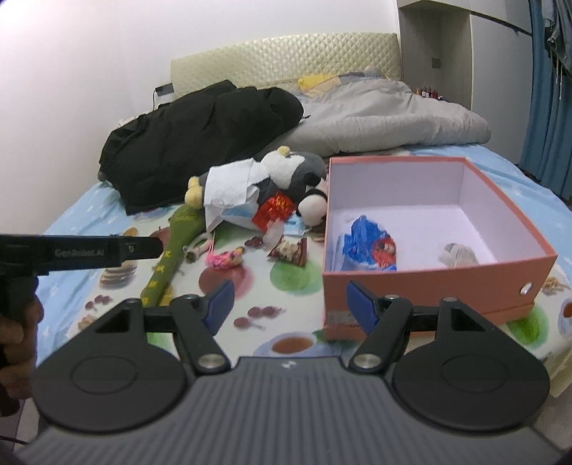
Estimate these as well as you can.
The depth of the spot at pixel [305, 21] is 163 centimeters.
The vector from the spot at pixel [290, 74] to the spot at pixel [202, 161] has a length of 149 centimeters.
The estimated distance from the spot at pixel [398, 382] to the spot at pixel [345, 133] is 78 centimeters.
